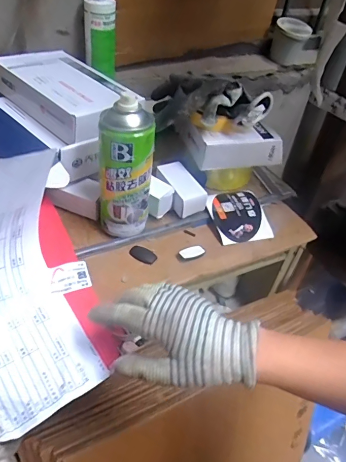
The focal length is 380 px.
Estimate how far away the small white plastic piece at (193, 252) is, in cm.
51.9
